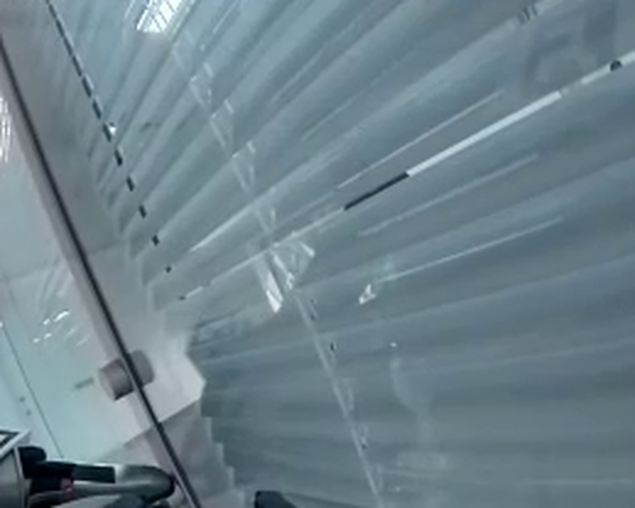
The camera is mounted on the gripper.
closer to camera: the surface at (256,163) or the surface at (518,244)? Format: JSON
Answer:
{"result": "surface at (518,244)"}
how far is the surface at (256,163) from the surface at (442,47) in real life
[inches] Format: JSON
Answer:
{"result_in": 3.5}
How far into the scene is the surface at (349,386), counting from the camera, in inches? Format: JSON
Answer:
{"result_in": 6.3}
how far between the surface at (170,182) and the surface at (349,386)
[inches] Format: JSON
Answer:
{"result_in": 6.0}
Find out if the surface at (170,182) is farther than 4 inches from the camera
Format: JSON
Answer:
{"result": true}
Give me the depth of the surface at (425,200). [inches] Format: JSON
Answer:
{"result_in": 4.9}
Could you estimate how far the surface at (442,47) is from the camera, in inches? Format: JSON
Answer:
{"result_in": 4.2}
